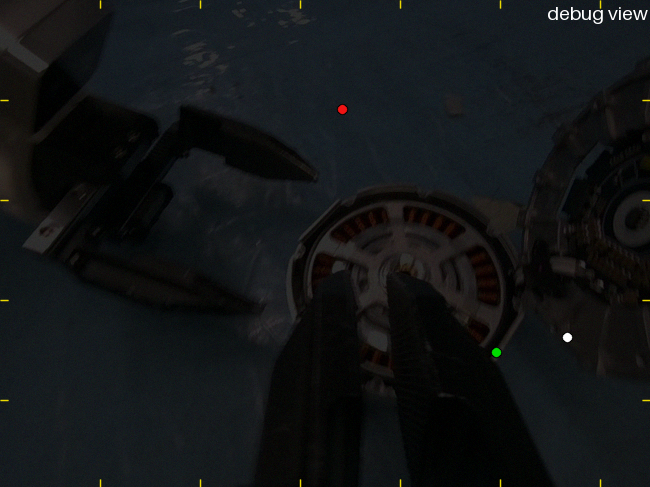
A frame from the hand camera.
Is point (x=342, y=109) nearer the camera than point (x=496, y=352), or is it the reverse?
point (x=496, y=352)
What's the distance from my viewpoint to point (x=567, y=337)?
about 13.0 cm
